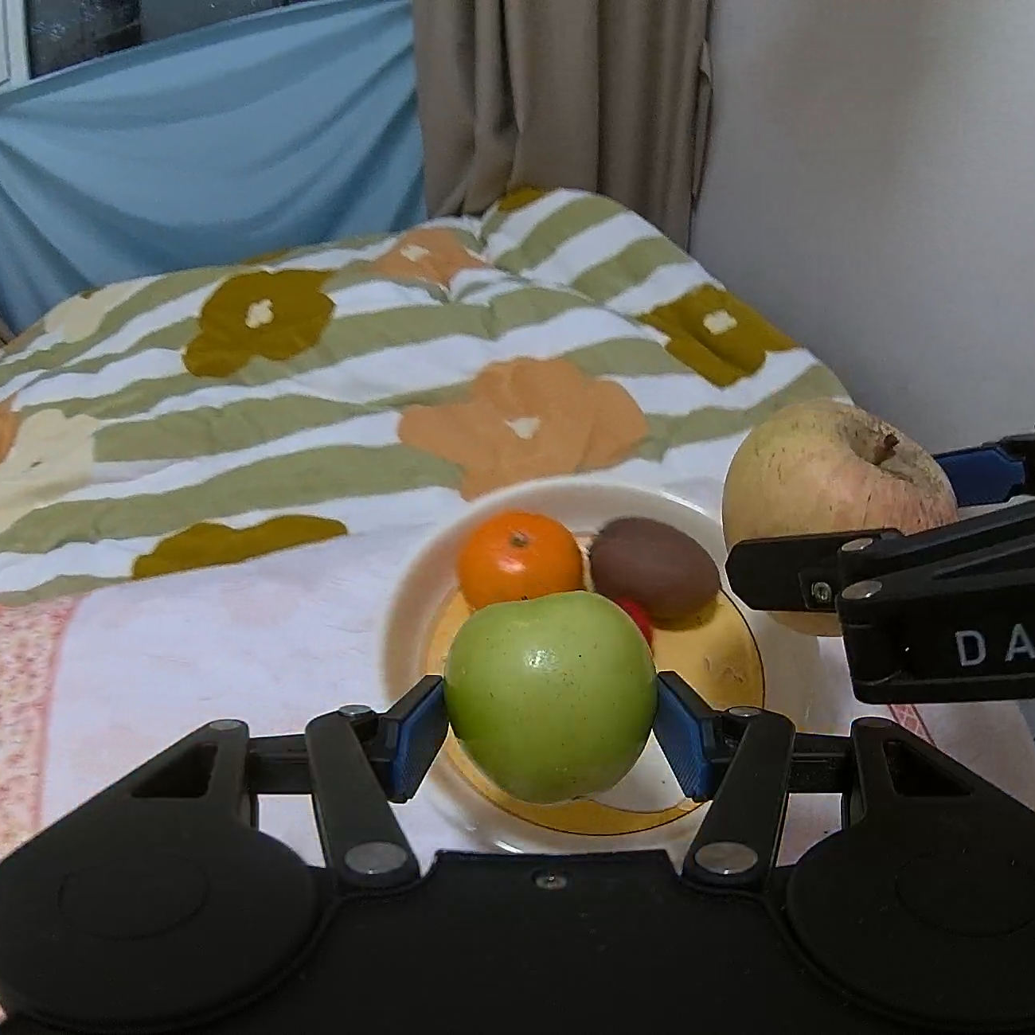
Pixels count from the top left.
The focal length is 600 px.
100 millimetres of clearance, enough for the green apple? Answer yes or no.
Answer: yes
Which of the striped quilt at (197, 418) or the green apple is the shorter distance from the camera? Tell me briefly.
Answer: The green apple, I think.
